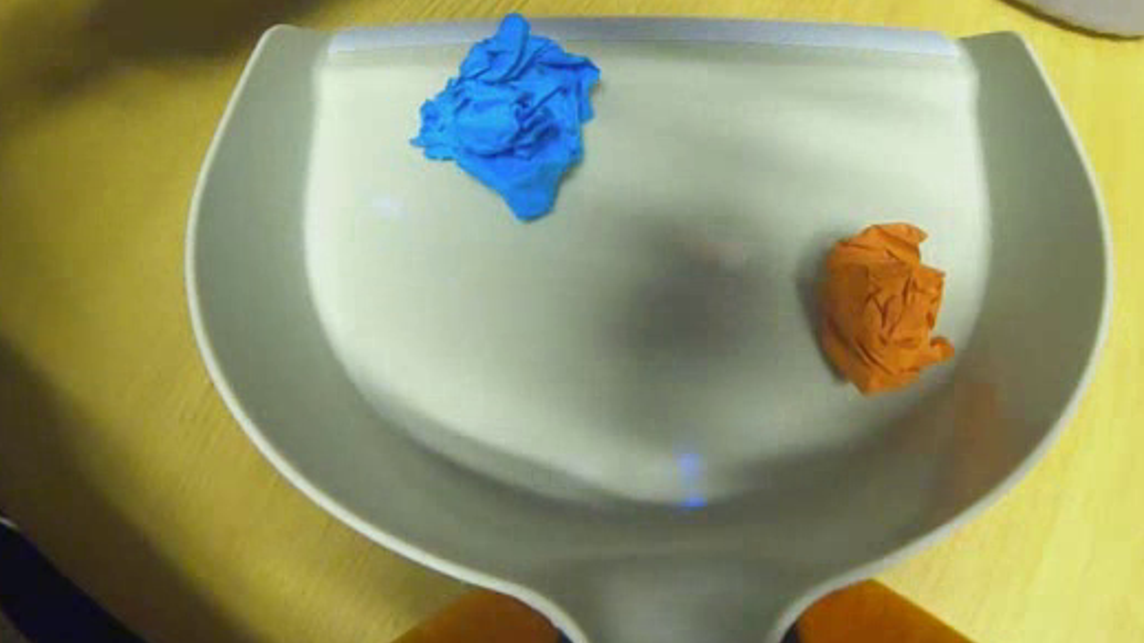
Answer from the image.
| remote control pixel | Not found |
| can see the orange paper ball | Yes |
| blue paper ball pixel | <508, 111> |
